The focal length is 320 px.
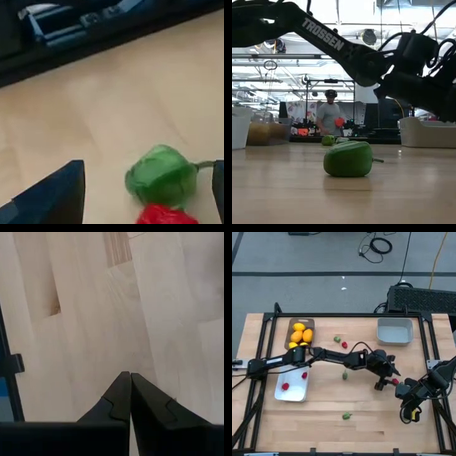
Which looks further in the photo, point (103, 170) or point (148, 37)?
point (148, 37)

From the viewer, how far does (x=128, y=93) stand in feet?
0.691

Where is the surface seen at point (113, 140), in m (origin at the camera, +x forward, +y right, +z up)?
(0.182, 0.001, -0.016)

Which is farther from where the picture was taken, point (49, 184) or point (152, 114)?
point (152, 114)

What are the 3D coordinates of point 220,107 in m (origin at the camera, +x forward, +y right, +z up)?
(0.188, 0.064, 0.003)

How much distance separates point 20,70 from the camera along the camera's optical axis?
0.248 m

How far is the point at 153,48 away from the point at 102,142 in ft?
0.323

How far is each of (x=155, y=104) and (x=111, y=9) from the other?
105mm

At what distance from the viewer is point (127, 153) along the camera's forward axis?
0.570ft

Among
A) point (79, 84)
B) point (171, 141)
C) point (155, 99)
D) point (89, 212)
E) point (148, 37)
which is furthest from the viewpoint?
point (148, 37)

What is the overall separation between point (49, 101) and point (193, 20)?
0.138 metres

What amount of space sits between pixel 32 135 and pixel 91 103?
0.139ft

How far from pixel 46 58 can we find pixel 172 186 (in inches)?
6.00

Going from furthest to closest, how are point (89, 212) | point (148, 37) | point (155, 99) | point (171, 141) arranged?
1. point (148, 37)
2. point (155, 99)
3. point (171, 141)
4. point (89, 212)

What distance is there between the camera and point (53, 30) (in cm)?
28.3

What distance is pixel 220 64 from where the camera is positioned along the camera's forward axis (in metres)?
0.219

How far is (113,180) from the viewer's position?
6.38 inches

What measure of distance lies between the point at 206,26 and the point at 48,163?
0.549 ft

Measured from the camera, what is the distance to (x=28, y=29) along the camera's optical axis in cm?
24.8

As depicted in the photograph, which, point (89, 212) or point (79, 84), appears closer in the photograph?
point (89, 212)

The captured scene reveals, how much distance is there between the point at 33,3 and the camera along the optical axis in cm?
24.4

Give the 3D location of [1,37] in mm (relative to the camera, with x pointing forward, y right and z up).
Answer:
(233, -78, 53)

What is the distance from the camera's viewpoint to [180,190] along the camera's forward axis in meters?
0.147
